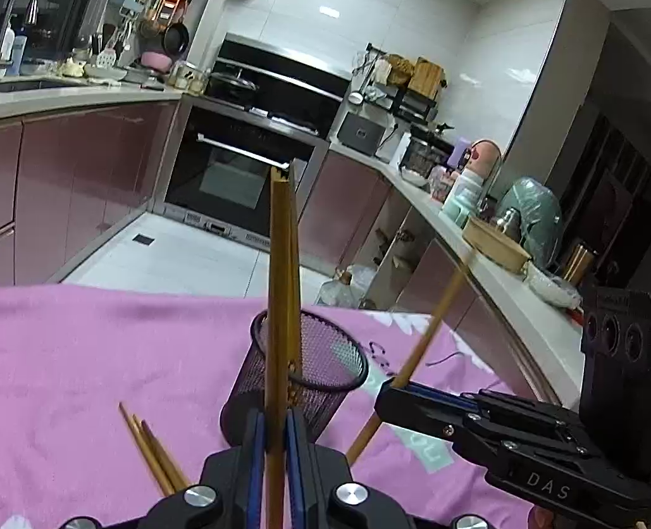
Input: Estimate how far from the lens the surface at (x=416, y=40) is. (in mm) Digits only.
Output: 2383
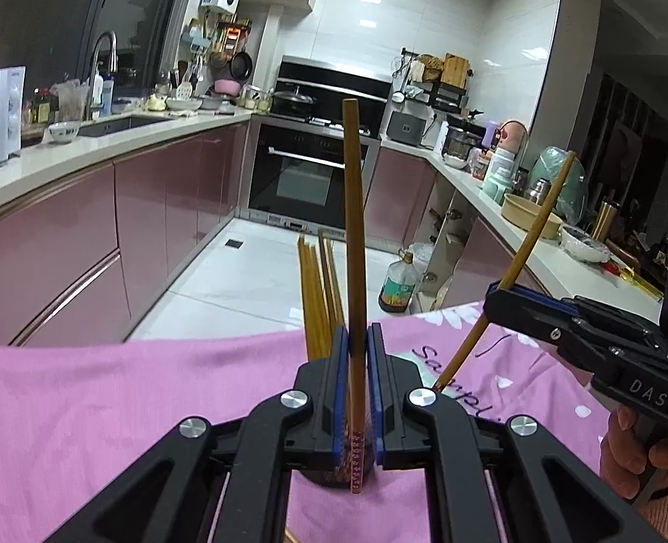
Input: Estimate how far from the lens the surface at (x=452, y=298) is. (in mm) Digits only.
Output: 1326
